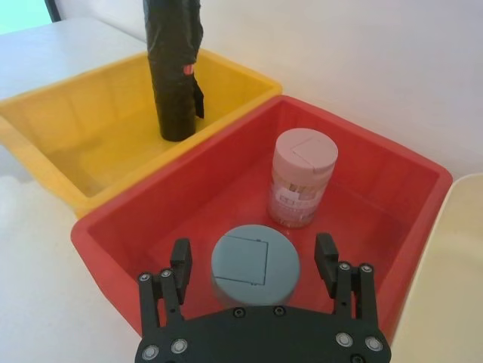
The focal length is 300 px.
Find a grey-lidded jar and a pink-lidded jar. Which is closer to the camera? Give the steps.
Grey-lidded jar: pixel (245, 265), depth: about 16.0 cm
Pink-lidded jar: pixel (302, 178), depth: about 22.7 cm
Comparison: 16.0 < 22.7
Answer: grey-lidded jar
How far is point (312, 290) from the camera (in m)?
0.240
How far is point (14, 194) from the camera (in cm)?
28.9
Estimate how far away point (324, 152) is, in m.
0.231
